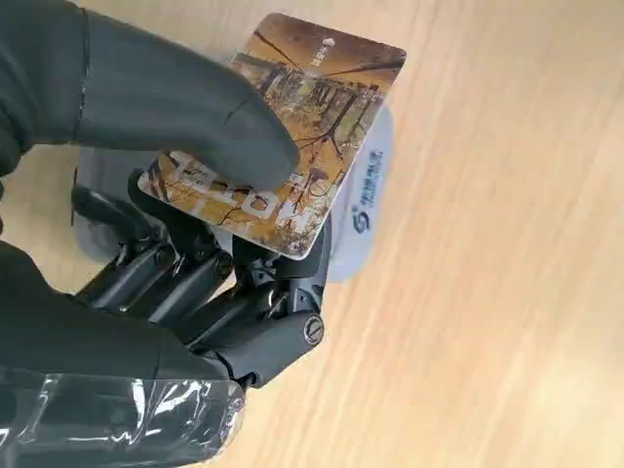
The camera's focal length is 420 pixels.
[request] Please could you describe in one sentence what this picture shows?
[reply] A dark robotic hand holds a card printed with an autumn-coloured woodland scene, with a pale rounded object on the light tabletop beneath it.
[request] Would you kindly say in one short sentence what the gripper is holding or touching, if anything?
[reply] The gripper is holding a card with a picture of trees on it.
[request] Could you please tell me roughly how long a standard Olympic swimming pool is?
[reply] 50 metres
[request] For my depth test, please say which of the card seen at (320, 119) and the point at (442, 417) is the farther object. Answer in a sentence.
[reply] Out of the card seen at (320, 119) and the point at (442, 417), the one further from the camera is the point at (442, 417).
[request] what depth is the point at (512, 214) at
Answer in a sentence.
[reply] Measured from the camera, the point at (512, 214) is 9.6 inches away.
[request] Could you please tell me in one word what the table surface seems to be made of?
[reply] Wood
